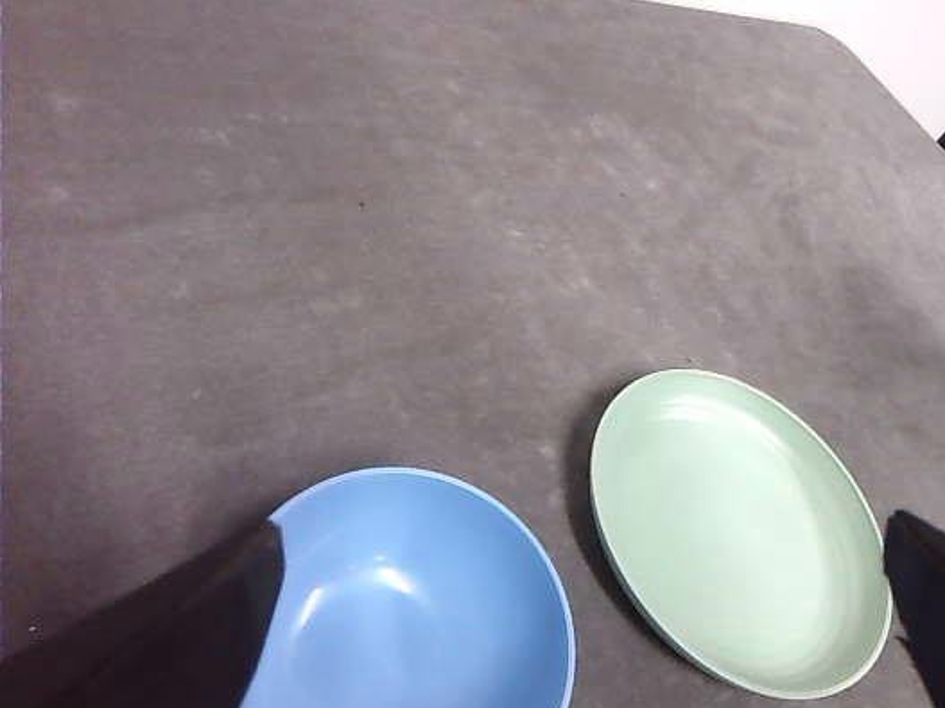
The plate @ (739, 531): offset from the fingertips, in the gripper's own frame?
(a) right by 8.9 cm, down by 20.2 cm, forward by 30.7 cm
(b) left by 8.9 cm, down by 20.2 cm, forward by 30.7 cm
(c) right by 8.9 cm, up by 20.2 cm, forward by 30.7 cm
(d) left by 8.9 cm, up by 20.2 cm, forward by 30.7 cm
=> (a)
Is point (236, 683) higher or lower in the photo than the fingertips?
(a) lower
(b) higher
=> (a)
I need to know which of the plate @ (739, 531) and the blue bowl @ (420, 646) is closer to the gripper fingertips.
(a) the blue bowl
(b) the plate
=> (a)
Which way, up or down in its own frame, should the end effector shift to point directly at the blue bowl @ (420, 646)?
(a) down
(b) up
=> (a)
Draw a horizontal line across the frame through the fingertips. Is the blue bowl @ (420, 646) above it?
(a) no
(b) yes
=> (a)
